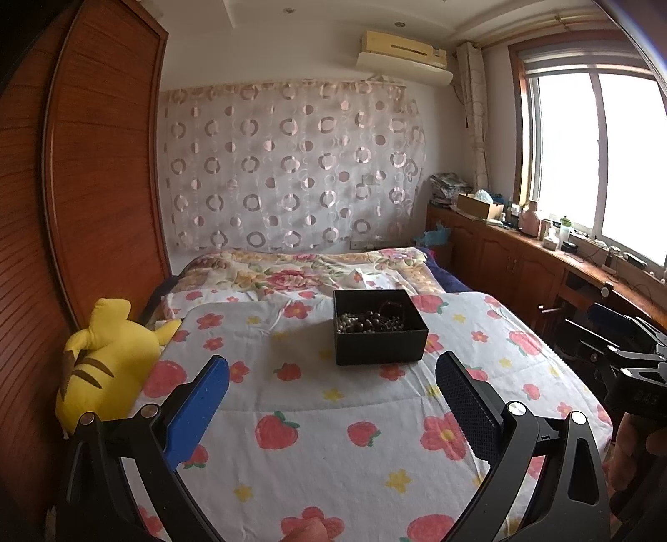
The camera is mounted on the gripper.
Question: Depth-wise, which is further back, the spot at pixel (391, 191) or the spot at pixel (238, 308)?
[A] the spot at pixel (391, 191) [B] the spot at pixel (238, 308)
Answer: A

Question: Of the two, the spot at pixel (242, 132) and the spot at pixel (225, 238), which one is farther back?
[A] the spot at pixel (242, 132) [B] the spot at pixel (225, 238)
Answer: B

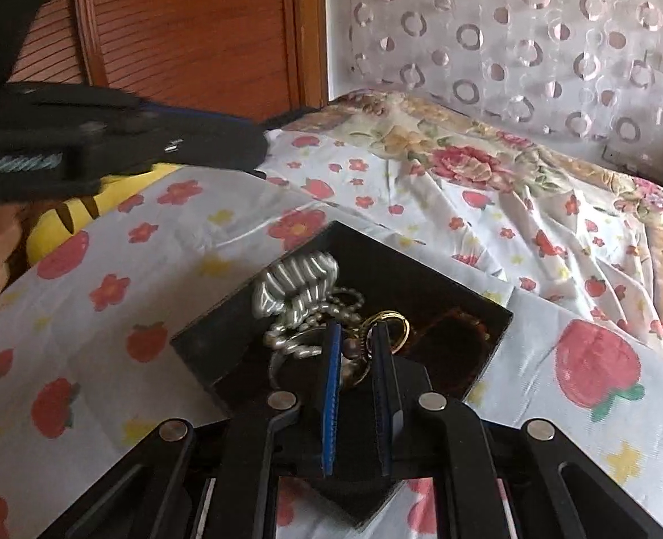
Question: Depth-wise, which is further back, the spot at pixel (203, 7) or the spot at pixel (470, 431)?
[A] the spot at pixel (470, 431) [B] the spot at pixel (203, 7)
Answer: B

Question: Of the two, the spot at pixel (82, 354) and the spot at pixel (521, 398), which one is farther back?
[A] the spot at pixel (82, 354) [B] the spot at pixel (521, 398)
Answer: A

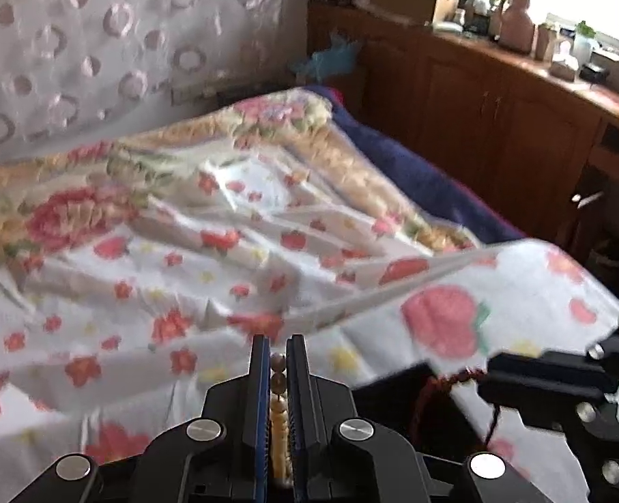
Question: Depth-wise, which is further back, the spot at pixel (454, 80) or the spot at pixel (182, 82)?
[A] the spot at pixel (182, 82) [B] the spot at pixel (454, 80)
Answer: A

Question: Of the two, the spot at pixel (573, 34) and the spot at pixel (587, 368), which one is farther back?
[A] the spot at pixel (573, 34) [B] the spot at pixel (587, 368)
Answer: A

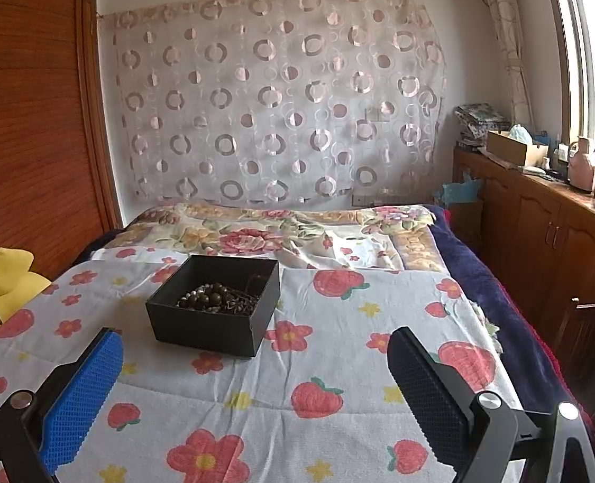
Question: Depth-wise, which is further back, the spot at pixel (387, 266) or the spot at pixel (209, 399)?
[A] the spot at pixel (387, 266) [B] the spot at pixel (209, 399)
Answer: A

